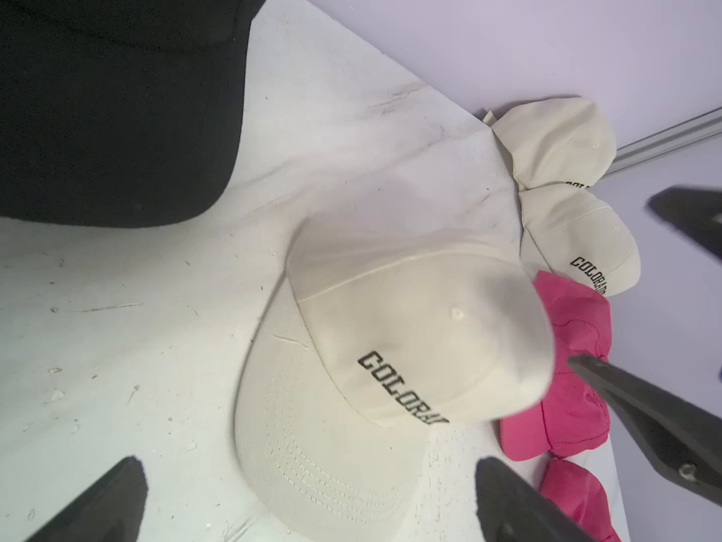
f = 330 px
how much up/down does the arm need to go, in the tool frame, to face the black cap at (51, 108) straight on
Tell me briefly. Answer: Should be 87 mm up.
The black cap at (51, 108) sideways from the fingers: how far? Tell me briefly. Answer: Should be 109 mm left.
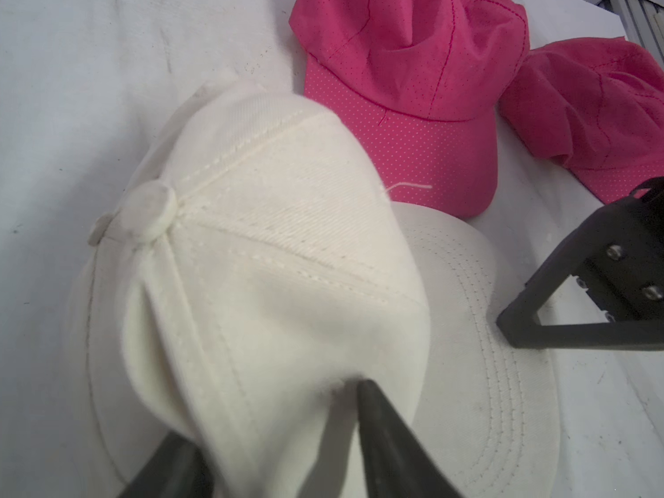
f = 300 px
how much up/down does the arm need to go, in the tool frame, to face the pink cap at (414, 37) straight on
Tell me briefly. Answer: Should be 106 mm up.
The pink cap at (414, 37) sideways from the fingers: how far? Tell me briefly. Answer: Should be 92 mm right.
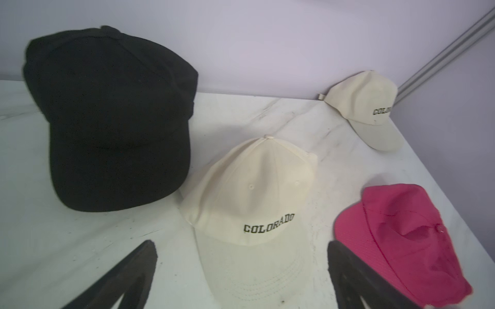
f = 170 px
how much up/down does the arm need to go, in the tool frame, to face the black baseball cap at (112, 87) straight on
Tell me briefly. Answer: Should be 60 mm up.
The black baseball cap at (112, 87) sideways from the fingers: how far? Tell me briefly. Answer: Should be 153 mm left.
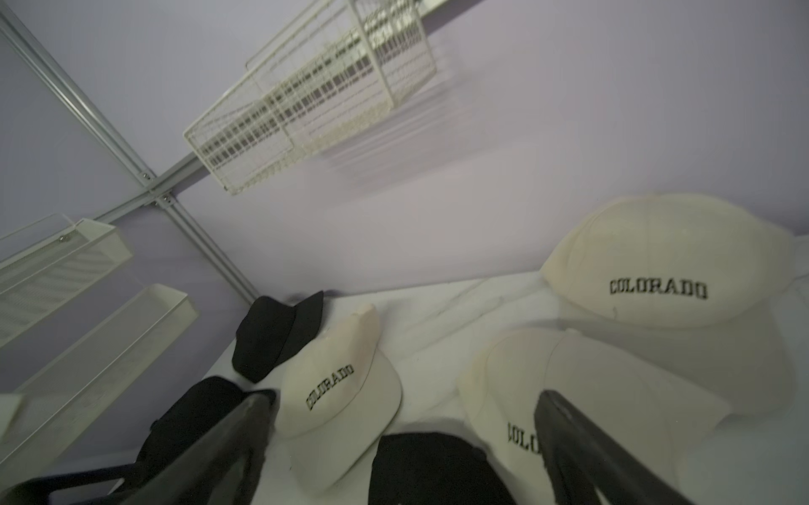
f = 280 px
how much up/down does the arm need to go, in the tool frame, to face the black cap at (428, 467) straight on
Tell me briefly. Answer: Should be 219 mm down.
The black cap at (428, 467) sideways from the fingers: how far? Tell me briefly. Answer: Should be 27 mm right.
